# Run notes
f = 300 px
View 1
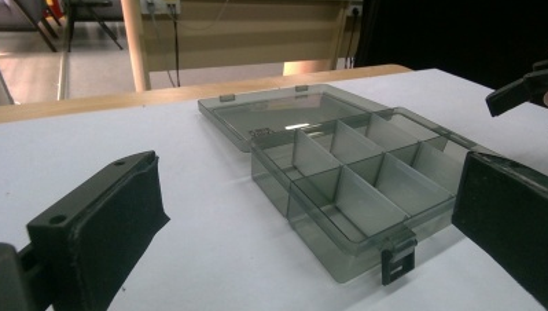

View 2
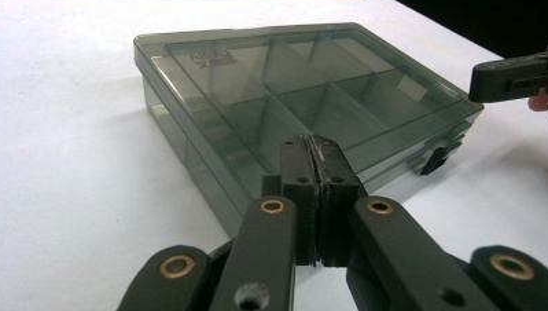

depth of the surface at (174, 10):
12.4 inches.
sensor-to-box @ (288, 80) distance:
7.4 inches.
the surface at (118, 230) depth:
5.4 inches.
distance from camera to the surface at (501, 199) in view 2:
8.7 inches.
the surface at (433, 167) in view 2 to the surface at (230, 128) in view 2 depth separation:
2.4 inches.
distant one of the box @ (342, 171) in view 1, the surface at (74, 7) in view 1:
The surface at (74, 7) in view 1.
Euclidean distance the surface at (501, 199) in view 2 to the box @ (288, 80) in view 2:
7.2 inches.
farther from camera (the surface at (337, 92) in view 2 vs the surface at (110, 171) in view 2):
The surface at (337, 92) in view 2.
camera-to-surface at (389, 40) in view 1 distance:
55.4 inches.
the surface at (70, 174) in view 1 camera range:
10.3 inches.
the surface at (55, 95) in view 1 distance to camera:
78.9 inches.
